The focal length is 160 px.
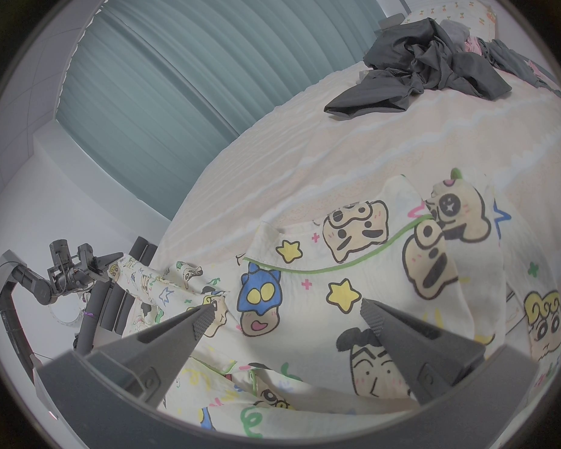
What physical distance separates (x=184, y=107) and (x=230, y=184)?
4.414ft

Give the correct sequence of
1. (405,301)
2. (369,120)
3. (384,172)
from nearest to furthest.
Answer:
1. (405,301)
2. (384,172)
3. (369,120)

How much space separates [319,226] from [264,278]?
61 mm

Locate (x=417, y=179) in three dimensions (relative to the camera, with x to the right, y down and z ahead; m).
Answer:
(0.104, -0.035, 0.093)

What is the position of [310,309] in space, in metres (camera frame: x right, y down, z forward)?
(0.018, 0.051, 0.087)

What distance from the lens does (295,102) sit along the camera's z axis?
2.030ft

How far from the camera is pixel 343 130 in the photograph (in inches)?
7.89

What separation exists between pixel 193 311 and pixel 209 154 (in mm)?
1669

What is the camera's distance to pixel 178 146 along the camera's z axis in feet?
4.334

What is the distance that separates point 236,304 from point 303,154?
0.221m

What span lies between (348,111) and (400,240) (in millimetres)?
243

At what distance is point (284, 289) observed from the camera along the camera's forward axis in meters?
0.104

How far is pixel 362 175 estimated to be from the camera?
13.2cm

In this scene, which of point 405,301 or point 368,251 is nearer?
point 405,301

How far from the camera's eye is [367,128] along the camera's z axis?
0.552 ft

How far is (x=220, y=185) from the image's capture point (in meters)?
0.464

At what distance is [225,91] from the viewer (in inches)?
39.25

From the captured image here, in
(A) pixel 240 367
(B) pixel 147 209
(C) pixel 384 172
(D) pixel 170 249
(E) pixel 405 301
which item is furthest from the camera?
(B) pixel 147 209

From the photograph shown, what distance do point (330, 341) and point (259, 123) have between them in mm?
1040

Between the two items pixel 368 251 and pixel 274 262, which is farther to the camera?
pixel 274 262

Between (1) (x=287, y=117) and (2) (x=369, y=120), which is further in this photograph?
(1) (x=287, y=117)

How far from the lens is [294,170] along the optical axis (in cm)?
22.0

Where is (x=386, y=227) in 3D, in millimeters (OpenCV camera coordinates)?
(66, 2, 86)
